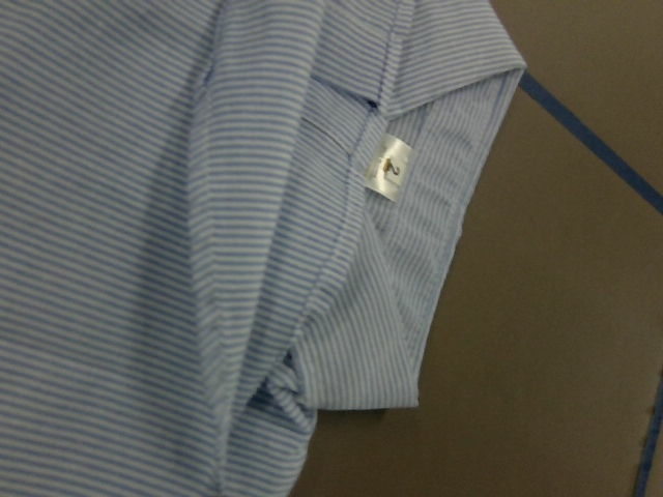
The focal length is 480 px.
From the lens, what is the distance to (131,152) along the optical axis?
0.147 meters

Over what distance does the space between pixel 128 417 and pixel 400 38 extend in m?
0.165

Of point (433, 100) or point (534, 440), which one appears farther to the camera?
point (534, 440)

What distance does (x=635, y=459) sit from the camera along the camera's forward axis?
0.258m

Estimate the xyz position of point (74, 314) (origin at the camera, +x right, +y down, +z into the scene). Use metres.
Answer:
(-0.074, 0.019, 0.137)

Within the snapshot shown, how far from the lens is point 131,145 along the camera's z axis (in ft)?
0.483

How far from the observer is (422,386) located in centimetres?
20.0

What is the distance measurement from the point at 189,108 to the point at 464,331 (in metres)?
0.145

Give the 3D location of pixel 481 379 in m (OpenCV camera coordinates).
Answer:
(0.066, 0.059, 0.214)

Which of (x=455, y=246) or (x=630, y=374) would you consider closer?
(x=455, y=246)

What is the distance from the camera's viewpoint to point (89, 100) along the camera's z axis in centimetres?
14.3

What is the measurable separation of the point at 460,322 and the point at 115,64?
0.542 feet

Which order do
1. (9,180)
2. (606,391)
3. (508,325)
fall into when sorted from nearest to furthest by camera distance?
(9,180) → (508,325) → (606,391)

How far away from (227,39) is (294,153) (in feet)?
0.141

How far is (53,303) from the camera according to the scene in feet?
0.441

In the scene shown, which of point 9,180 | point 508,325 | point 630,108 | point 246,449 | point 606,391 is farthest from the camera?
point 630,108

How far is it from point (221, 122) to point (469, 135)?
116mm

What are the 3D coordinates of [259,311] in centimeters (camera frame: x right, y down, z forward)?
(-2.4, 2.1, 15.5)

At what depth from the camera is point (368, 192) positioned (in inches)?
7.49

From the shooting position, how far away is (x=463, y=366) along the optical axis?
0.690ft

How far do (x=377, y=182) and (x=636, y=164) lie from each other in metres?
0.181

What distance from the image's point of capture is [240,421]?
0.157 m
